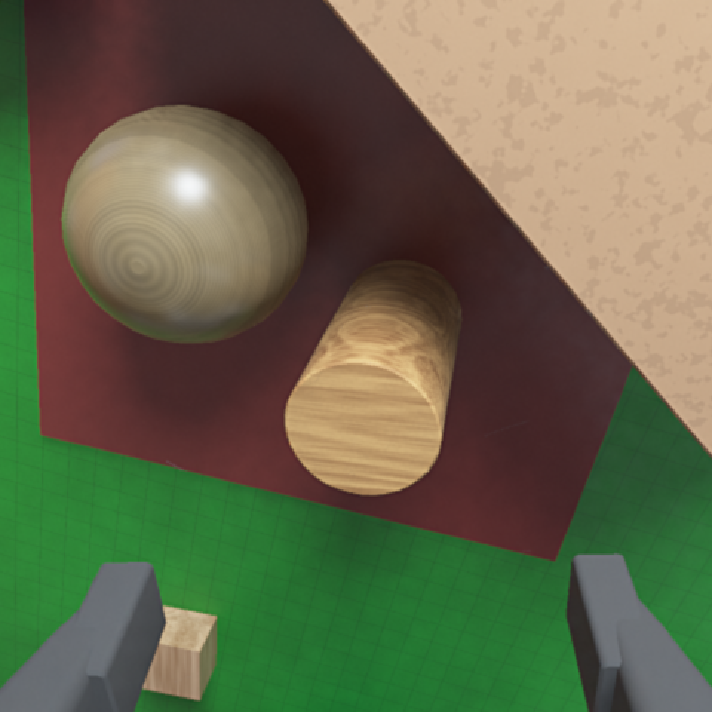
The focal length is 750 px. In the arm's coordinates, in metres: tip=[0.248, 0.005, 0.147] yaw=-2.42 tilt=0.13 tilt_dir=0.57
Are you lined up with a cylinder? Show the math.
Cylinder: at (378, 381)
Going straight down, the gripper lands at: (408, 422)
Error right in the image ~ -0.006 m
Error up in the image ~ 0.011 m
Image right, in the arm's axes = (cos(yaw), sin(yaw)) = (cos(-2.42), sin(-2.42)) = (-0.751, -0.661)
Image up, in the arm's axes = (-sin(yaw), cos(yaw)) = (0.661, -0.751)
Move = error right * image right + error up * image up = -0.006 * (-0.751, -0.661) + 0.011 * (0.661, -0.751) = (0.012, -0.004) m
New position = tip + move = (0.248, 0.005) + (0.012, -0.004) = (0.260, 0.001) m
Length of the move = sqrt(0.012**2 + (-0.004)**2) = 0.013 m
Lined up (within 0.02 m)? 0.013 < 0.02, so yes
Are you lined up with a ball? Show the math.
Ball: at (184, 224)
Going straight down, the gripper lands at: (408, 422)
Error right in the image ~ -0.056 m
Error up in the image ~ 0.045 m
Image right, in the arm's axes = (cos(yaw), sin(yaw)) = (cos(-2.42), sin(-2.42)) = (-0.751, -0.661)
Image up, in the arm's axes = (-sin(yaw), cos(yaw)) = (0.661, -0.751)
Move = error right * image right + error up * image up = -0.056 * (-0.751, -0.661) + 0.045 * (0.661, -0.751) = (0.072, 0.003) m
New position = tip + move = (0.248, 0.005) + (0.072, 0.003) = (0.320, 0.008) m
Length of the move = sqrt(0.072**2 + 0.003**2) = 0.072 m
Lined up (within 0.02 m)? 0.072 >= 0.02, so no
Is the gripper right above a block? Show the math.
Block: at (184, 654)
Going straight down, the gripper lands at: (408, 422)
Error right in the image ~ -0.106 m
Error up in the image ~ -0.160 m
Image right, in the arm's axes = (cos(yaw), sin(yaw)) = (cos(-2.42), sin(-2.42)) = (-0.751, -0.661)
Image up, in the arm's axes = (-sin(yaw), cos(yaw)) = (0.661, -0.751)
Move = error right * image right + error up * image up = -0.106 * (-0.751, -0.661) + (-0.160) * (0.661, -0.751) = (-0.026, 0.190) m
New position = tip + move = (0.248, 0.005) + (-0.026, 0.190) = (0.222, 0.195) m
Length of the move = sqrt((-0.026)**2 + 0.190**2) = 0.192 m
Lined up (within 0.02 m)? 0.192 >= 0.02, so no
